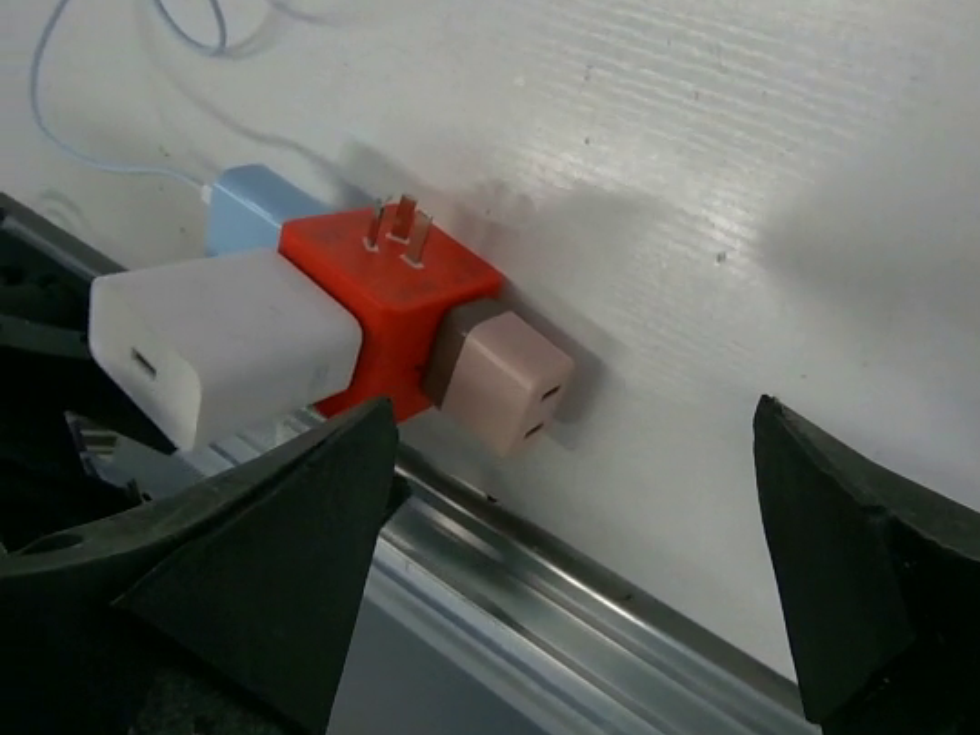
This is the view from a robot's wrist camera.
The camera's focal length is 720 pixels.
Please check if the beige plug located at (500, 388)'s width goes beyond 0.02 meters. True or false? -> true
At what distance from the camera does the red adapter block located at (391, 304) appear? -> 23.1 centimeters
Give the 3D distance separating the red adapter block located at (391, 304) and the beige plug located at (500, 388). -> 4.6 centimeters
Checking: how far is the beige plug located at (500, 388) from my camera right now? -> 24.5 centimeters
